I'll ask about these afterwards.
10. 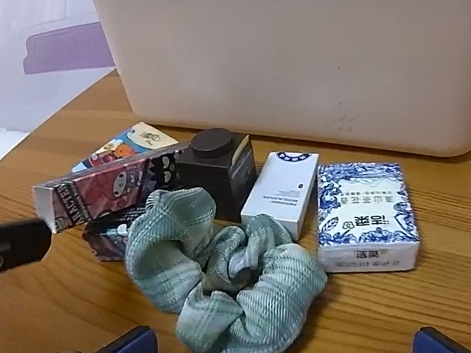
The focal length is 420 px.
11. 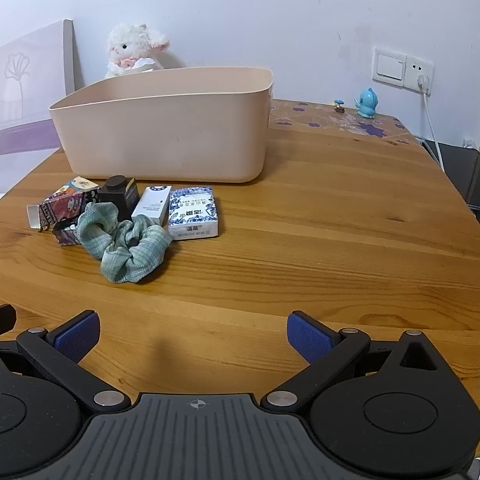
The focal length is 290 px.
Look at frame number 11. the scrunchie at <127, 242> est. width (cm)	8.1
